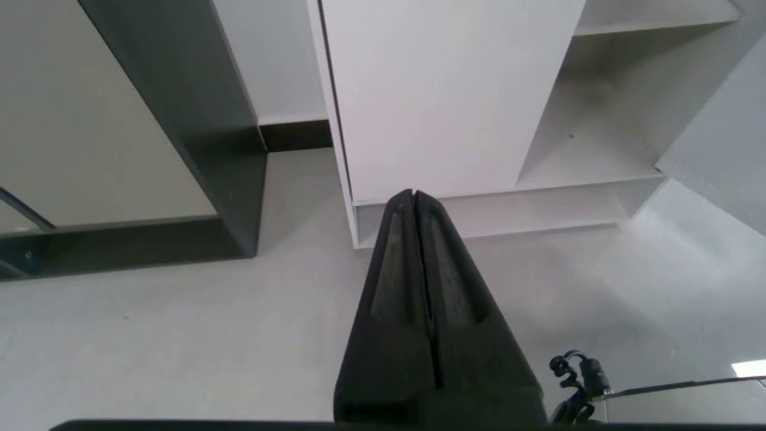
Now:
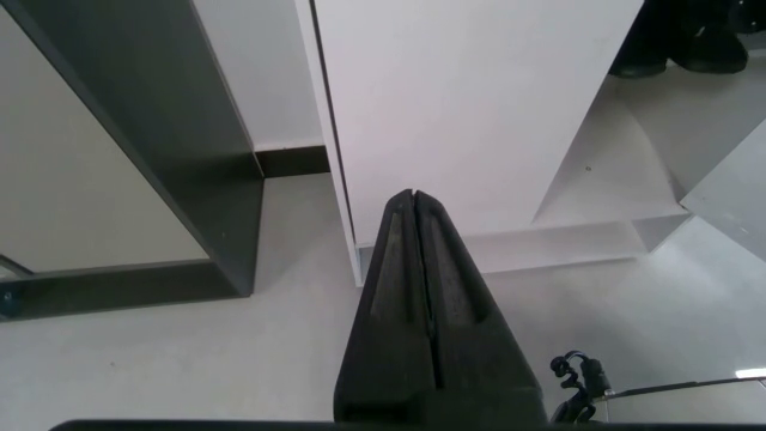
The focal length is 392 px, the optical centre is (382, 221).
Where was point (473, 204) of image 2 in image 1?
[461, 162]
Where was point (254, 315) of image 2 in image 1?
[258, 275]
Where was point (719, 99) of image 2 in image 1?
[688, 66]
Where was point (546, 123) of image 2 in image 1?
[523, 80]
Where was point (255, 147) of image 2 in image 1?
[259, 121]
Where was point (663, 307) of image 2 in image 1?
[643, 268]
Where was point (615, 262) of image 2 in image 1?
[599, 228]
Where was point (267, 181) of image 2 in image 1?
[270, 155]
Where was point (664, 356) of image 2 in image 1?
[642, 311]
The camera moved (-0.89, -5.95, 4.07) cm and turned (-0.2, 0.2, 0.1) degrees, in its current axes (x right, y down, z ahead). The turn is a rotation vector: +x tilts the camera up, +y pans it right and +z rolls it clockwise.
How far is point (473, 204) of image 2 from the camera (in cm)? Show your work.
Same point in image 1: (461, 162)
Lens distortion: small
Corrected for the turn = (461, 162) rotated by (0.2, -0.2, -0.1) degrees = (460, 161)
Parallax in y = 161 - 204 = -43 px
Pixels from centre = 161 - 221 = -60 px
Depth = (focal length * move down - pixels from centre * move ahead) / parallax = (392 * (-5.95) - (-60) * 4.07) / (-43) = (-2332.4 - (-244.2)) / (-43) = -2088.2 / (-43) = 48.6 cm
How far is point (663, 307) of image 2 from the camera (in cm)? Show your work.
Same point in image 1: (643, 268)
Lens distortion: small
Corrected for the turn = (643, 268) rotated by (0.2, -0.2, -0.1) degrees = (641, 266)
Parallax in y = 266 - 307 = -41 px
Pixels from centre = 266 - 221 = 45 px
Depth = (focal length * move down - pixels from centre * move ahead) / parallax = (392 * (-5.95) - 45 * 4.07) / (-41) = (-2332.4 - 183.15) / (-41) = -2515.55 / (-41) = 61.4 cm
